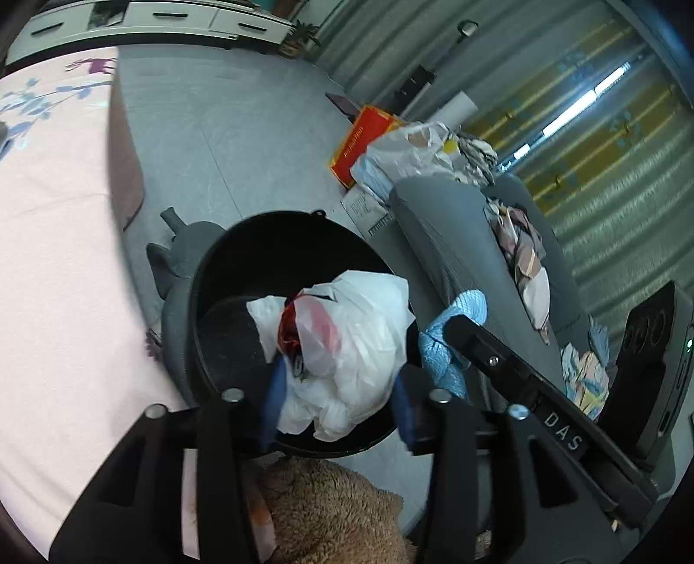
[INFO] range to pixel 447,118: 1245 millimetres
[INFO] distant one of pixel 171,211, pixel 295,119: pixel 295,119
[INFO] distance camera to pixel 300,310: 114 millimetres
